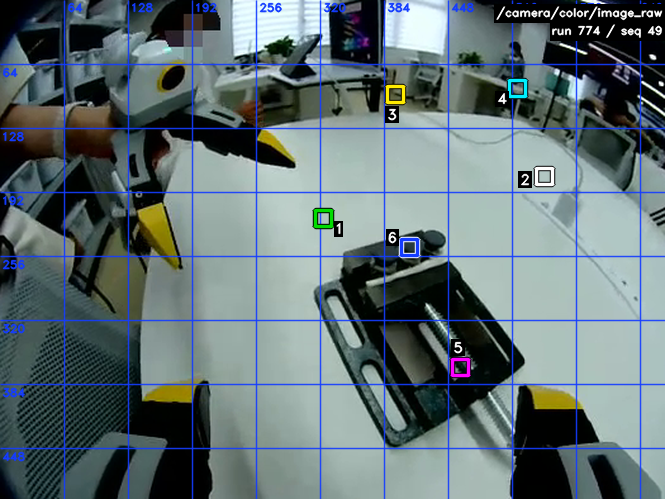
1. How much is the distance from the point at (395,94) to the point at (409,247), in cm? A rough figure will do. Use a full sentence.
The distance from the point at (395,94) to the point at (409,247) is 482 centimeters.
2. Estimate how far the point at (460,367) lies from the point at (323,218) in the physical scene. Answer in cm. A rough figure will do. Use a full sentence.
The distance from the point at (323,218) to the point at (460,367) is 23 centimeters.
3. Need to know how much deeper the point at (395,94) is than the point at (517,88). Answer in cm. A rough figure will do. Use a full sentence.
The additional distance from the camera to the point at (395,94), beyond the point at (517,88), is 162 centimeters.
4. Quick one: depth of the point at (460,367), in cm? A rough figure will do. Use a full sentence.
Along the camera's viewing axis, the point at (460,367) is 15 centimeters out.
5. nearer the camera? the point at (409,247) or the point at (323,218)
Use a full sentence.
Of the point at (409,247) and the point at (323,218), the lower depth value goes to the point at (409,247).
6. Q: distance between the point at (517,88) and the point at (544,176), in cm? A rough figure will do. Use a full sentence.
The distance separating the point at (517,88) and the point at (544,176) is roughly 338 centimeters.
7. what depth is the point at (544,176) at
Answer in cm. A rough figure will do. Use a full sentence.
The picture puts the point at (544,176) at a depth of 44 centimeters.
